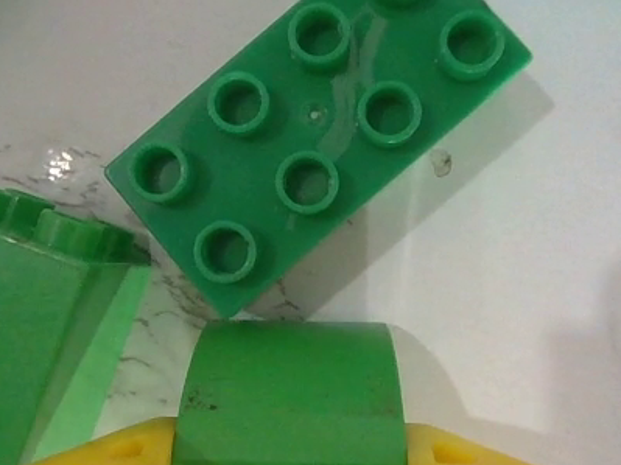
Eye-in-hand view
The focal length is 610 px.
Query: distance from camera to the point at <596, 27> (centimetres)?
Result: 11.3cm
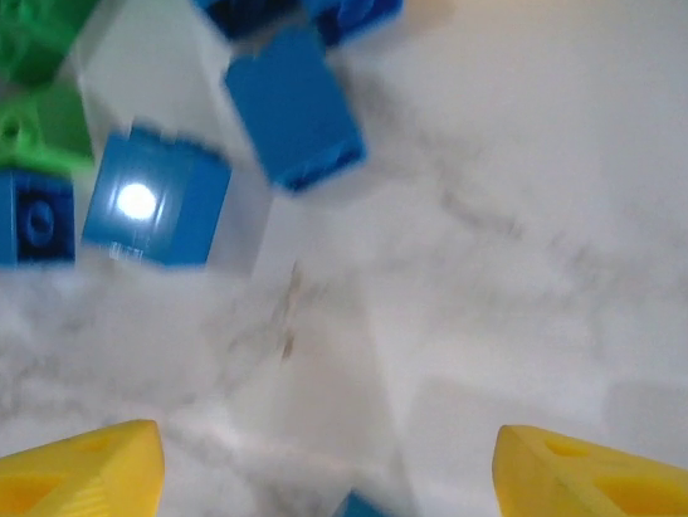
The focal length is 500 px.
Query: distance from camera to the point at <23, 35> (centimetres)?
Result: 17.0cm
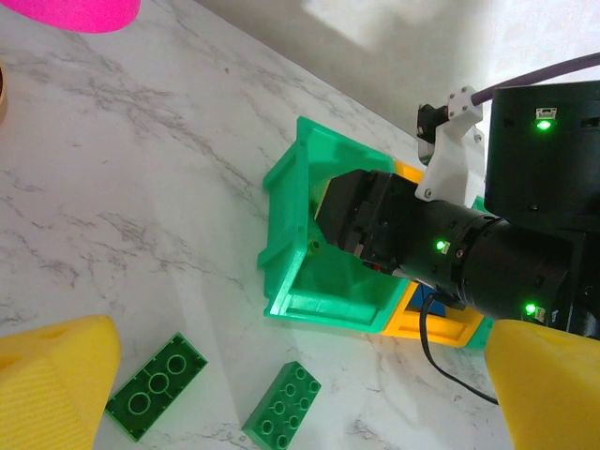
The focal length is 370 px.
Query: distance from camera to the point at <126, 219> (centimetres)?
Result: 29.9cm
